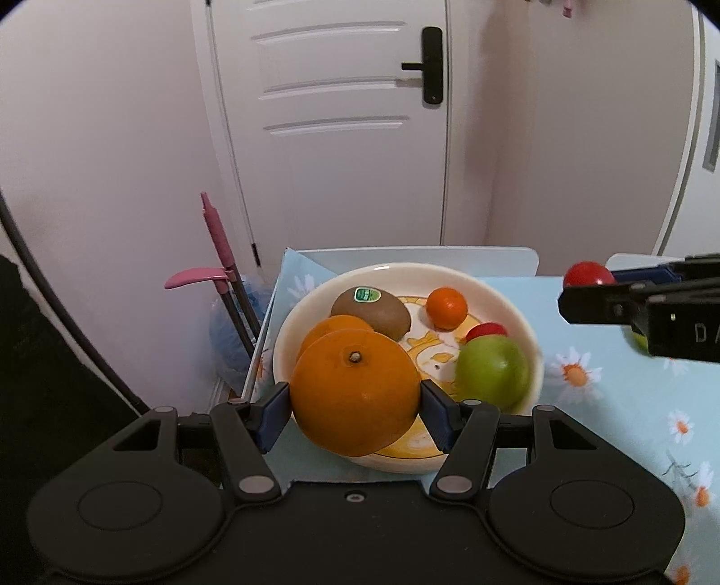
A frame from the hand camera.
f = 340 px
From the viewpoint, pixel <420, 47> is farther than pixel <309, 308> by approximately 20.7 inches.
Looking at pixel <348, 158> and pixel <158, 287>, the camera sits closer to pixel <158, 287>.
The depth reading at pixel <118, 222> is 23.4 inches.
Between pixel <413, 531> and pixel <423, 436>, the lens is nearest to pixel <413, 531>.
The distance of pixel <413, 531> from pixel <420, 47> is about 46.5 inches.
